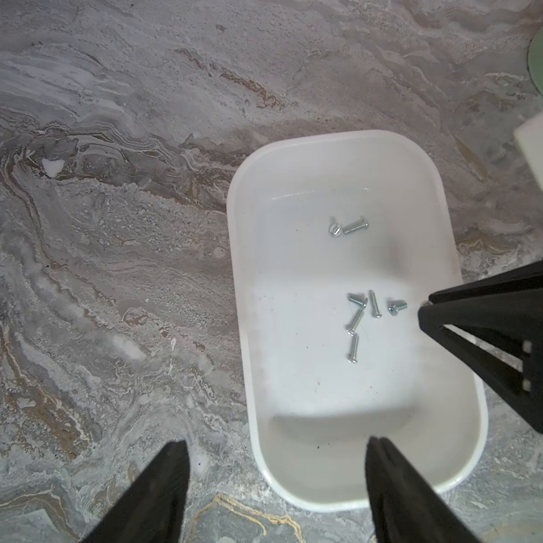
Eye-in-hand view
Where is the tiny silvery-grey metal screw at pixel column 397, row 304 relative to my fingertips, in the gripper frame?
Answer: right: 107 mm, down: 54 mm, forward: 169 mm
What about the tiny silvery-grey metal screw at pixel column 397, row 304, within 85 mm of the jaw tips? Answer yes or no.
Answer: no
